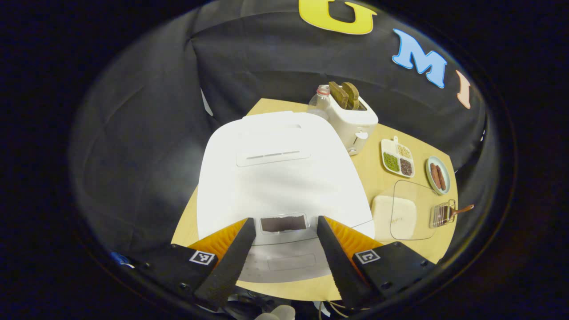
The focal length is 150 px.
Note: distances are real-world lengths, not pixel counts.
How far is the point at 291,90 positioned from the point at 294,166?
1.756 feet

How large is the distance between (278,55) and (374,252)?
67.8cm

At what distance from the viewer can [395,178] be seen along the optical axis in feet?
1.290

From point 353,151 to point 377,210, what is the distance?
22.0 cm

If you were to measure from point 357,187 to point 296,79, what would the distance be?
567 millimetres

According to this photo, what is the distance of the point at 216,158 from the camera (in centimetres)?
21.8

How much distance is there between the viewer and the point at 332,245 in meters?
0.096

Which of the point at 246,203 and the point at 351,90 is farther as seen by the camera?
the point at 351,90

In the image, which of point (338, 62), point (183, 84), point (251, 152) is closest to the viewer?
point (251, 152)

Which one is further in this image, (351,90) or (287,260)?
(351,90)

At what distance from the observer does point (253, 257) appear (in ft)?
0.420

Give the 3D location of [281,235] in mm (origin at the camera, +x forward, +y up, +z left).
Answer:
(147, -101, 5)

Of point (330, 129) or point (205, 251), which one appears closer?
point (205, 251)

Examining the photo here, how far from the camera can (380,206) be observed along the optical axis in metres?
0.337

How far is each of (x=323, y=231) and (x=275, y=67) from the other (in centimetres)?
65.3

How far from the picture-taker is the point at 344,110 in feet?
1.069

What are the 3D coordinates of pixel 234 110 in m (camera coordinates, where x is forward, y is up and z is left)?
(0.752, 0.336, 0.301)

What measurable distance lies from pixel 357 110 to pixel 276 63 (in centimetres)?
41.4

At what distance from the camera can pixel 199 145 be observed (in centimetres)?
75.6

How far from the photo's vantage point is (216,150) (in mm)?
229

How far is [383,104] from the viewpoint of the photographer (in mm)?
509

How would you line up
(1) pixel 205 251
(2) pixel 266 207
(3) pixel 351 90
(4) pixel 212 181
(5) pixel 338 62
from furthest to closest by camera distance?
(5) pixel 338 62, (3) pixel 351 90, (4) pixel 212 181, (2) pixel 266 207, (1) pixel 205 251

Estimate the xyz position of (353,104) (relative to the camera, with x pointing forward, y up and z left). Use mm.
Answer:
(338, 182, -193)
